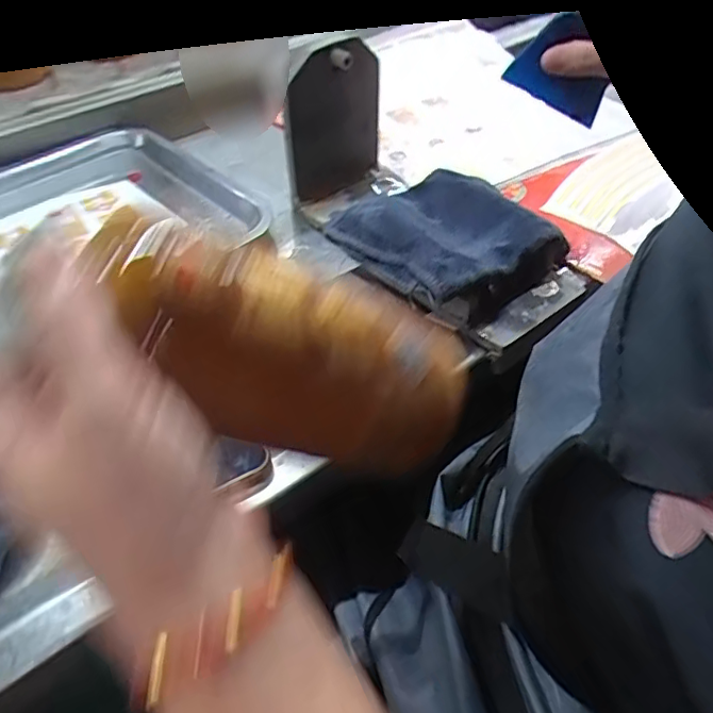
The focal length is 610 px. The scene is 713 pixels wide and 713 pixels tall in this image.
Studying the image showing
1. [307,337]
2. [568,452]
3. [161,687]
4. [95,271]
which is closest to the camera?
[161,687]

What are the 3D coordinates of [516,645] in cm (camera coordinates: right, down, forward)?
(8.0, 14.5, 30.5)

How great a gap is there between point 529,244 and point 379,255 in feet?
0.386

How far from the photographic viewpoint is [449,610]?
0.352 m

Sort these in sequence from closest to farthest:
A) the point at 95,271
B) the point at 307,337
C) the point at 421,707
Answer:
the point at 95,271
the point at 307,337
the point at 421,707

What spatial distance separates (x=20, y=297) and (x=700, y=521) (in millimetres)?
210

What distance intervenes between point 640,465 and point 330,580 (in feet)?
0.918

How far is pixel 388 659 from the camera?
36.4 cm

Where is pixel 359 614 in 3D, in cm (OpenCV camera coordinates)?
(0.2, 17.3, 40.7)

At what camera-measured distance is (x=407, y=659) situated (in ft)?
1.201

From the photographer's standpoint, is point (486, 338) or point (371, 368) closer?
point (371, 368)

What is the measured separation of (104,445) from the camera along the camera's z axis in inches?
6.43

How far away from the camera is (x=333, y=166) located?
571 millimetres

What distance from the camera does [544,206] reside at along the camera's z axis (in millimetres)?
571

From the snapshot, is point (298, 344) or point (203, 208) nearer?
point (298, 344)

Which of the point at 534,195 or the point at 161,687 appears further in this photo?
the point at 534,195

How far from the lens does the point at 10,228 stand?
1.742ft

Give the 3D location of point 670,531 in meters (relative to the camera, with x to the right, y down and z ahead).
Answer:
(0.083, 0.046, 0.160)

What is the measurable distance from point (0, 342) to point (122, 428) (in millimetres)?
68

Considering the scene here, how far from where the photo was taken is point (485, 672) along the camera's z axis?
0.322 metres

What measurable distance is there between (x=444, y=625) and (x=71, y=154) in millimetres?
553

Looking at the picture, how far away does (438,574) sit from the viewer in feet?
1.209

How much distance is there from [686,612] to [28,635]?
29.9cm
